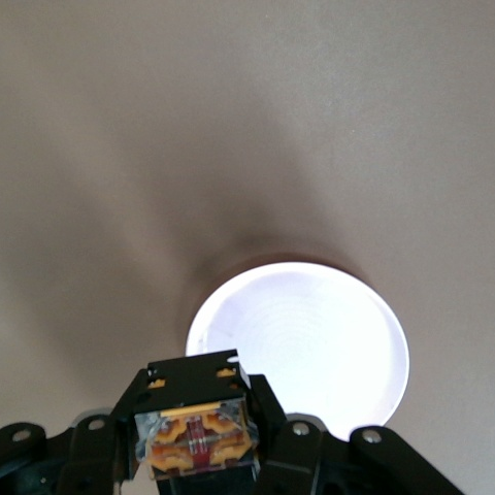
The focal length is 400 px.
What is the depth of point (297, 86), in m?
0.286
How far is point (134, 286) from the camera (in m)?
0.350
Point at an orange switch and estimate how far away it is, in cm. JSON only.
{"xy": [197, 417], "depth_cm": 11.8}
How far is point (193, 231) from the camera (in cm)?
32.8
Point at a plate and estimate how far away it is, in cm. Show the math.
Pixel: (324, 344)
Edges: (220, 287), (403, 393)
Span in pixels = sqrt((403 - 220)**2 + (393 - 287)**2) = 211 px
Actual span ~ 17.3 cm
Depth = focal length * actual span / span in pixels = 400 * 17.3 / 211 = 32.8 cm
